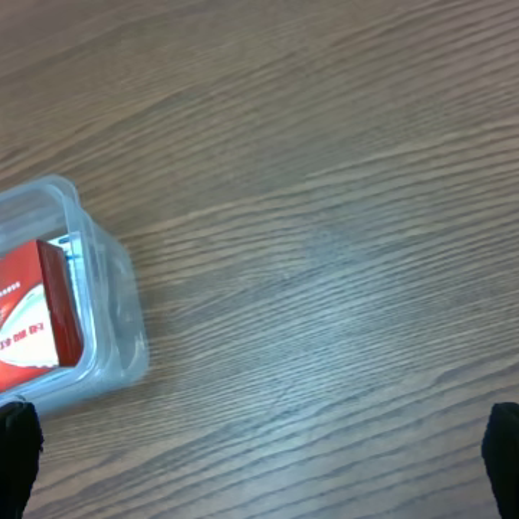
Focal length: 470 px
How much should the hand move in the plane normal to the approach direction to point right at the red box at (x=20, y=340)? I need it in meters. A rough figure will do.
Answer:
Move the gripper 0.15 m to the left and 0.10 m down.
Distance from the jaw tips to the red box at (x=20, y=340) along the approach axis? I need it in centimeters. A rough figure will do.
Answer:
Still 17 cm.
